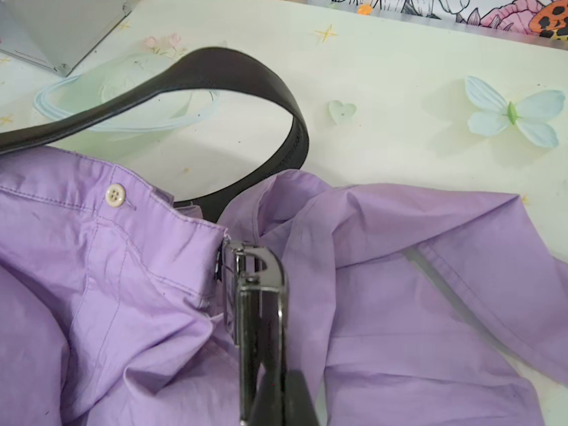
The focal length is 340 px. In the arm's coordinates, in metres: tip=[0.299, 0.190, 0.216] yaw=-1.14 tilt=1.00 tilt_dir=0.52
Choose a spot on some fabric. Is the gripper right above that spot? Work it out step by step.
Fabric: at (35, 338)
Where the gripper would land: (283, 385)
Gap right in the image ≈ -0.168 m
Gap up in the image ≈ 0.027 m
Image right, in the arm's axes = (cos(yaw), sin(yaw)) = (cos(-1.14), sin(-1.14)) = (0.418, -0.909)
Image up, in the arm's axes = (-sin(yaw), cos(yaw)) = (0.909, 0.418)
Move = gap right * image right + gap up * image up = -0.168 * (0.418, -0.909) + 0.027 * (0.909, 0.418) = (-0.046, 0.164) m
Goal = tip + move = (0.299, 0.190) + (-0.046, 0.164) = (0.253, 0.354) m
Length of the move = sqrt((-0.046)^2 + 0.164^2) = 0.170 m
Lined up (within 0.02 m)? 0.170 >= 0.02, so no
